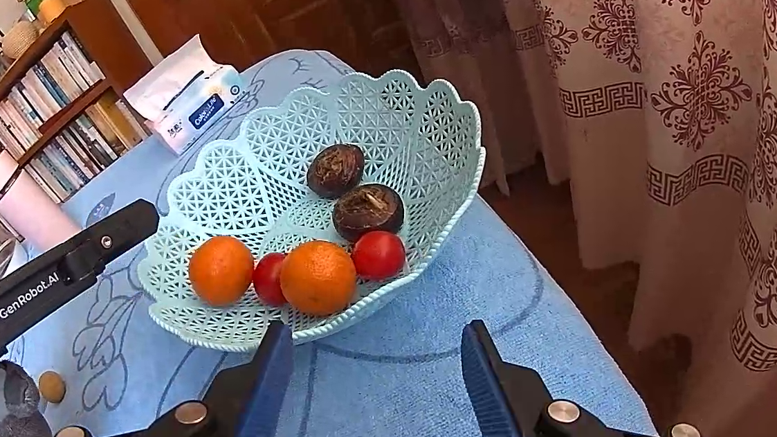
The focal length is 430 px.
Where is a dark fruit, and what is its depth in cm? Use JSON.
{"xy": [337, 169], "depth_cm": 27.6}
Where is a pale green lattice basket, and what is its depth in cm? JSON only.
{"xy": [245, 188], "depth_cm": 30.6}
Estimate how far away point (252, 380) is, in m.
0.089
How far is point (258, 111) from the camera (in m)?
0.309
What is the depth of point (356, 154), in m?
0.282
